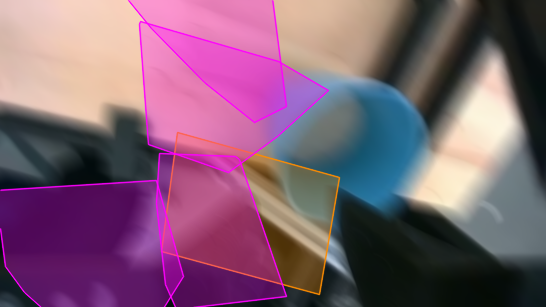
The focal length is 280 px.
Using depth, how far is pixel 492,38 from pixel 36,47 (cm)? Straight-line distance, pixel 492,38 to pixel 36,47: 31.8 centimetres.
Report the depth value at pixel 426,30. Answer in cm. The distance from the camera to pixel 426,30 comes out to 20.0 centimetres.
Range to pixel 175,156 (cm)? Pixel 175,156 lies at roughly 22.6 centimetres from the camera.
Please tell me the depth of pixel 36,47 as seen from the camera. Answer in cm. In camera coordinates, pixel 36,47 has a depth of 17.6 centimetres.
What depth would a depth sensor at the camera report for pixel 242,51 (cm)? Pixel 242,51 has a depth from the camera of 20.0 centimetres.
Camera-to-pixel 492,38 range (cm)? Measured from the camera, pixel 492,38 is 20.3 centimetres away.
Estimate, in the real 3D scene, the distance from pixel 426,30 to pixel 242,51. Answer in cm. Going straight from pixel 426,30 to pixel 242,51 covers 13.6 centimetres.
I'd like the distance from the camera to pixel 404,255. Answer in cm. Relative to the camera, pixel 404,255 sits at a depth of 6.1 centimetres.
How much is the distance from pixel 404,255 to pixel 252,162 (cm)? In the real scene, pixel 404,255 and pixel 252,162 are separated by 18.6 centimetres, point to point.
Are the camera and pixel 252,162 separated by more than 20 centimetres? Yes.
